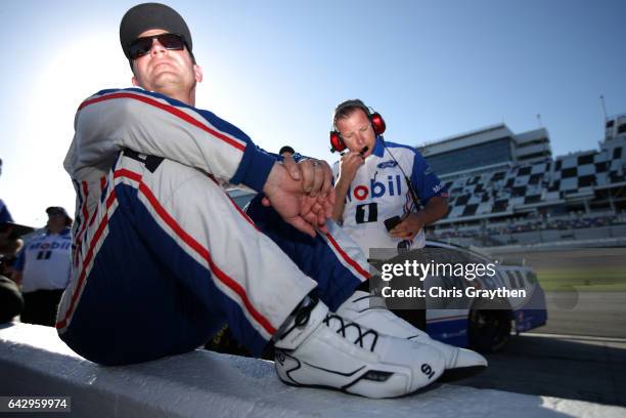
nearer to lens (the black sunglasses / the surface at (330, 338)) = The surface at (330, 338)
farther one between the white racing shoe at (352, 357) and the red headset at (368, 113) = The red headset
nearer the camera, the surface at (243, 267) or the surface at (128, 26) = The surface at (243, 267)
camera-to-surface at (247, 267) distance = 31 in
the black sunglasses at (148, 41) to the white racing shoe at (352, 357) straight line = 36 in
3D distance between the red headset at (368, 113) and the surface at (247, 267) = 54 in
